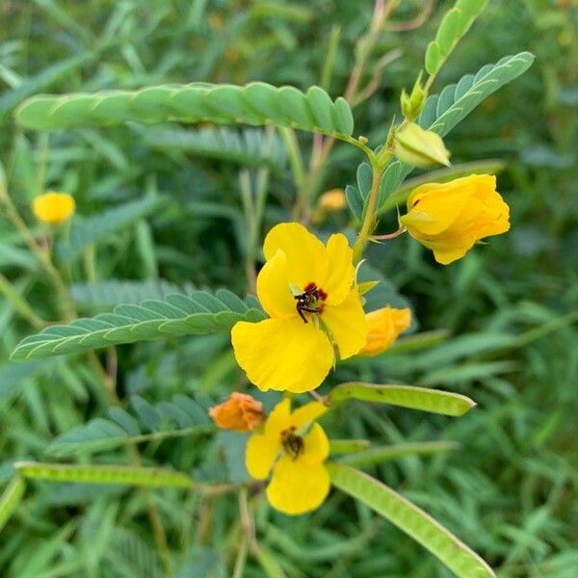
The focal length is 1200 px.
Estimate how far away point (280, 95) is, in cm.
23.9
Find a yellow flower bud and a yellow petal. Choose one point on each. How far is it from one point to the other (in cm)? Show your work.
Yellow flower bud: at (456, 215), depth ~ 23.5 cm
Yellow petal: at (282, 354), depth ~ 24.2 cm
Difference across the image ~ 4.4 cm
Depth difference = 24.2 - 23.5 = 0.7 cm
Straight-line distance = sqrt(difference across the image**2 + depth difference**2) = sqrt(4.4**2 + 0.7**2) = 4.5 cm
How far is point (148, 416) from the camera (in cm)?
30.0
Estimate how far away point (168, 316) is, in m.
0.25
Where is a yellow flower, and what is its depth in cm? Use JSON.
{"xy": [301, 311], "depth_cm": 24.6}
